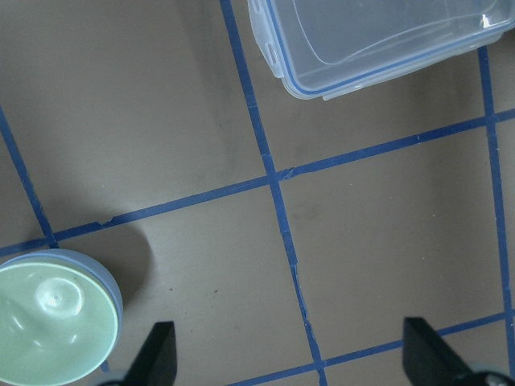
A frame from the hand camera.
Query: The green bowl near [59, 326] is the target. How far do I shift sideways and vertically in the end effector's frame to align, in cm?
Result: You'd move 23.1 cm to the left and 11.6 cm down.
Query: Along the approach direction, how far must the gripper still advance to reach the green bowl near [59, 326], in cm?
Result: 23.7 cm forward.
